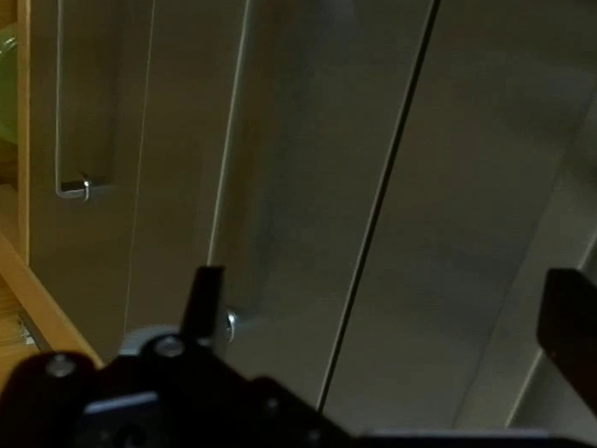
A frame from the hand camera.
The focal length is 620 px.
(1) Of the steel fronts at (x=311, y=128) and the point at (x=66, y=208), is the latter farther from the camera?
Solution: yes
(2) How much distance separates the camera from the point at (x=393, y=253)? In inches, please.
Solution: In this image, the depth of the point at (x=393, y=253) is roughly 11.6 in.
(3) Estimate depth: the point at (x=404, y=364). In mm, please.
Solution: Along the camera's viewing axis, the point at (x=404, y=364) is 298 mm out.
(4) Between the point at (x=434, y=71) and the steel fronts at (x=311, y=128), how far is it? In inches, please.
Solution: distance from the steel fronts at (x=311, y=128) to the point at (x=434, y=71) is roughly 3.1 in
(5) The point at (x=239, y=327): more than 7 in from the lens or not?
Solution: yes
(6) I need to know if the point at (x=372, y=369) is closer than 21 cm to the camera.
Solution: no
